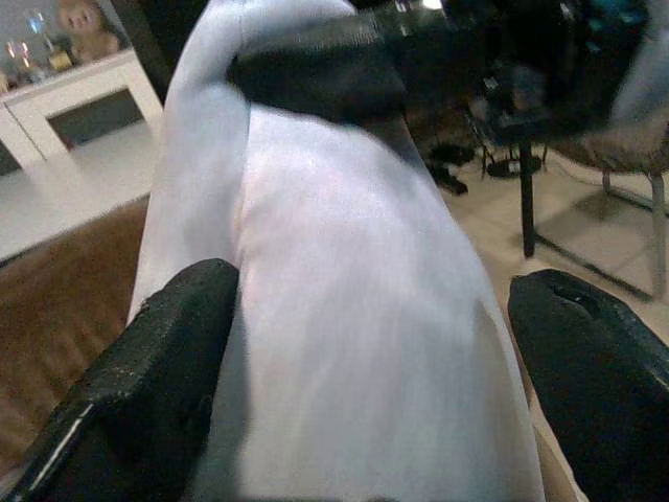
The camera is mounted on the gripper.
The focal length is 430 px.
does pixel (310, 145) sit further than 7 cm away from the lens yes
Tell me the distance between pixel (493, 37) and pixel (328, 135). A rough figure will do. 7 cm
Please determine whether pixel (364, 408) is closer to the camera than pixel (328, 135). yes
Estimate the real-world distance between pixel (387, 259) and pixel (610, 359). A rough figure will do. 5 cm
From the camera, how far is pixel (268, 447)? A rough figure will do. 8 cm
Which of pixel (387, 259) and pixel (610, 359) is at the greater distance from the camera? pixel (387, 259)
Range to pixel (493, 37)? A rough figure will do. 14 cm
